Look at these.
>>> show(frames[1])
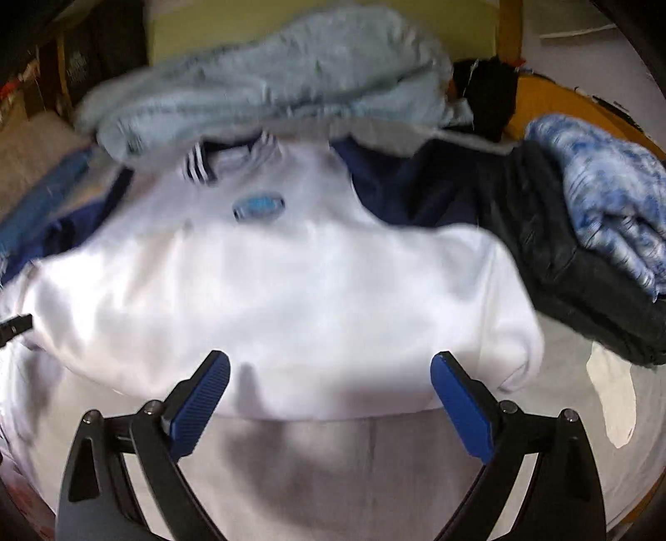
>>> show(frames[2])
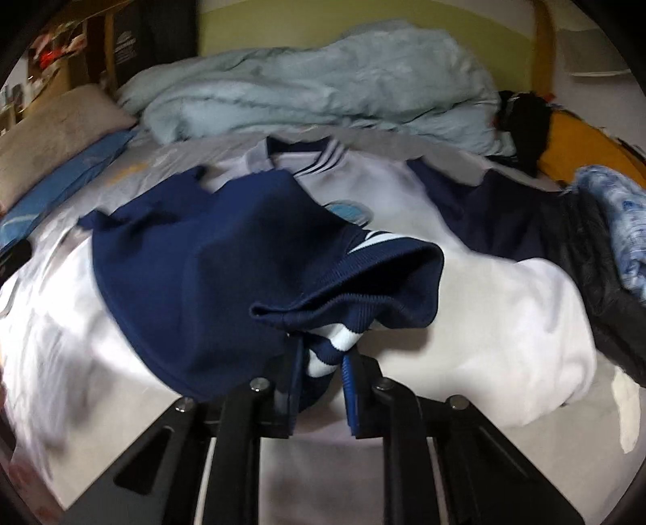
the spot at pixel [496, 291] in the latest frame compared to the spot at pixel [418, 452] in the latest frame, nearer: the spot at pixel [418, 452] in the latest frame
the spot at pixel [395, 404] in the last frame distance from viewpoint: 7cm
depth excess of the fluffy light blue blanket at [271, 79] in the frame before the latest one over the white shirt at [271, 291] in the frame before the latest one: 27cm
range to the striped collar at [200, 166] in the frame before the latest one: 37cm
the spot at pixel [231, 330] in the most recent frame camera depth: 14cm
